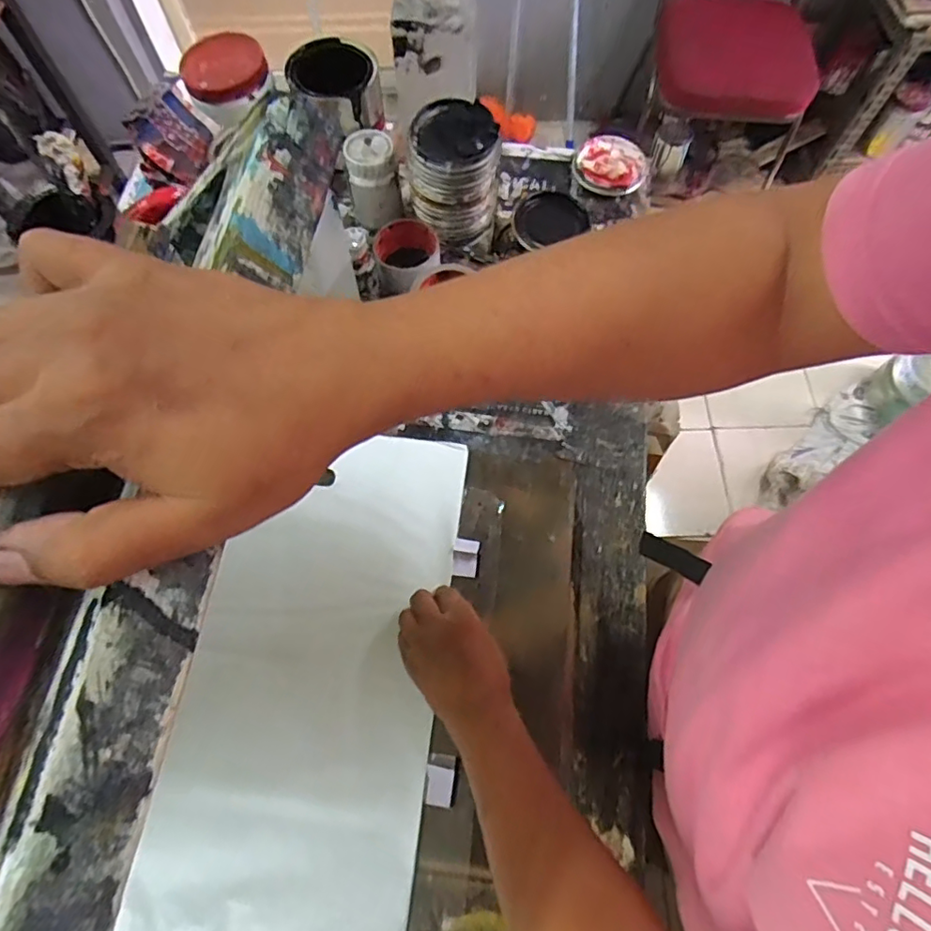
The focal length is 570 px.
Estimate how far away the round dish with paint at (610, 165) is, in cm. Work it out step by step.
Endpoints: (572, 165), (647, 166)
Actual span ≈ 10.9 cm
Span in pixels = √((647 − 572)² + (166 − 165)²) = 75 px
Depth = focal length × actual span ÷ span in pixels = 570 × 10.9 ÷ 75 = 82.8 cm
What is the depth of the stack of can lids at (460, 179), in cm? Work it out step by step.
Endpoints: (456, 98), (445, 243)
Actual span ≈ 17.9 cm
Span in pixels = √((456 − 445)² + (243 − 98)²) = 145 px
Depth = focal length × actual span ÷ span in pixels = 570 × 17.9 ÷ 145 = 70.4 cm
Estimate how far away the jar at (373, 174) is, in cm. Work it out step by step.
Endpoints: (360, 129), (378, 230)
Actual span ≈ 13.2 cm
Span in pixels = √((378 − 360)² + (230 − 129)²) = 103 px
Depth = focal length × actual span ÷ span in pixels = 570 × 13.2 ÷ 103 = 73.0 cm
